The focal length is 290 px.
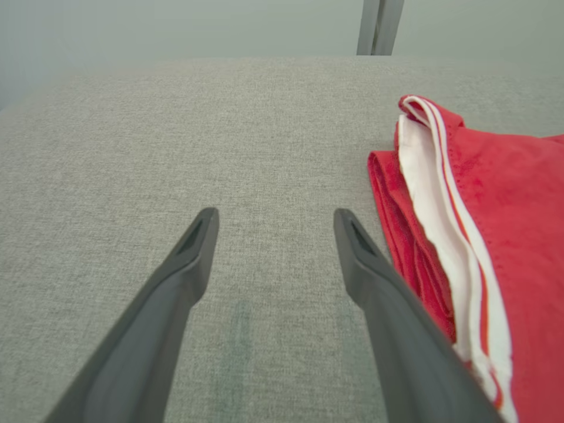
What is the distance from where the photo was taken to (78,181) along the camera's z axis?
0.639ft

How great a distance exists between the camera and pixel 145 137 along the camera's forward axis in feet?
0.741

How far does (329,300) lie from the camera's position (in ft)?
0.461

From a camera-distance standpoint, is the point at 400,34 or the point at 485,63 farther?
the point at 400,34

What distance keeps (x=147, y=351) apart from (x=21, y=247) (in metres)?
0.161

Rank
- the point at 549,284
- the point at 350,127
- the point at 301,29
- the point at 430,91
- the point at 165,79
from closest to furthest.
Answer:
the point at 549,284, the point at 350,127, the point at 430,91, the point at 165,79, the point at 301,29

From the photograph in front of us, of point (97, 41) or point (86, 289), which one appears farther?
point (97, 41)

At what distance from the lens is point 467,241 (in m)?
0.132

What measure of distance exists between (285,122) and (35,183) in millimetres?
194

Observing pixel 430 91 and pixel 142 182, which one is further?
pixel 430 91

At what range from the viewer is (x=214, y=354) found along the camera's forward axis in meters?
0.127

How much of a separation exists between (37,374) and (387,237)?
181 mm

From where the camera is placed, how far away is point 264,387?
0.393 ft

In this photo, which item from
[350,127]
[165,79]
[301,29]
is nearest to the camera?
[350,127]

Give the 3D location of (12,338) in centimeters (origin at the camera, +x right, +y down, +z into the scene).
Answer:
(-13.1, 6.2, 12.9)

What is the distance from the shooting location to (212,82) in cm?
29.2

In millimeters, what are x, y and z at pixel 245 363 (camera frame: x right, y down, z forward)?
(-16, 66, 125)

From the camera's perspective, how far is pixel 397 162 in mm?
181

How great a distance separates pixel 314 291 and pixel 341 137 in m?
0.125

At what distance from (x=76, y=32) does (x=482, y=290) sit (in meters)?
0.828

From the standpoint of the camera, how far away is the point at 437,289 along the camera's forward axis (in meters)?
0.132

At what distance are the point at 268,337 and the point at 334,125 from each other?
16.7 cm

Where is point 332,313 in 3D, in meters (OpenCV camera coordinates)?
(0.024, 0.048, 0.137)
